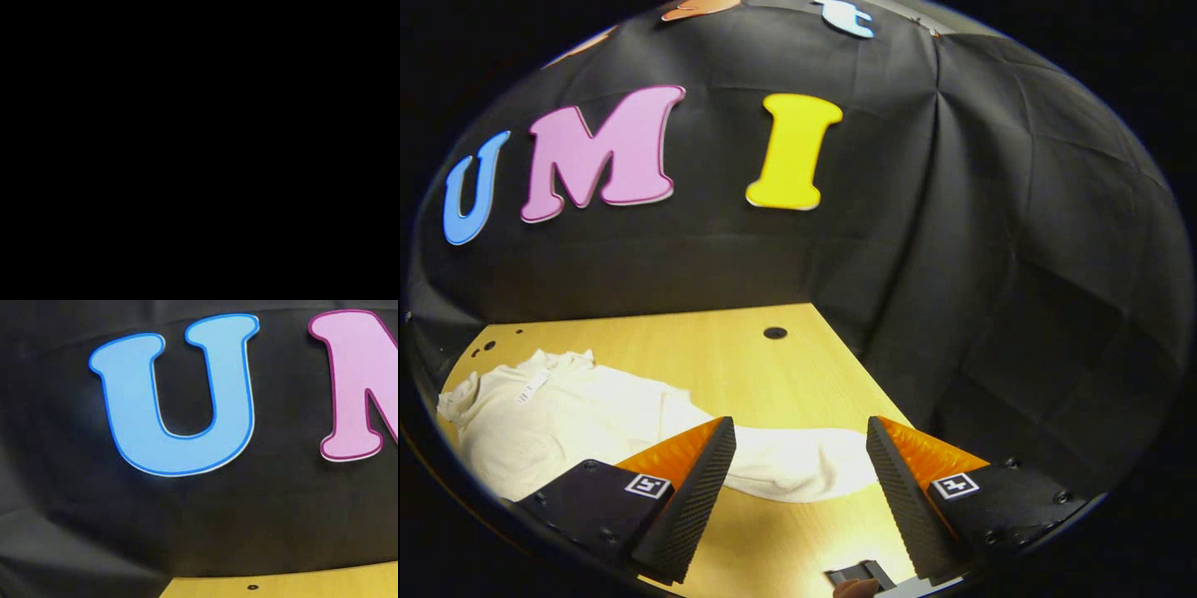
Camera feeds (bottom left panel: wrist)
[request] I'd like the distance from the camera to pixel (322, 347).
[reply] 51.3cm.
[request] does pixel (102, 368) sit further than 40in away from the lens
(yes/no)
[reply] No.
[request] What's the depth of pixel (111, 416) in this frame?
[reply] 64.4cm.
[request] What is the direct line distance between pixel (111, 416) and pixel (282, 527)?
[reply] 44.6cm.
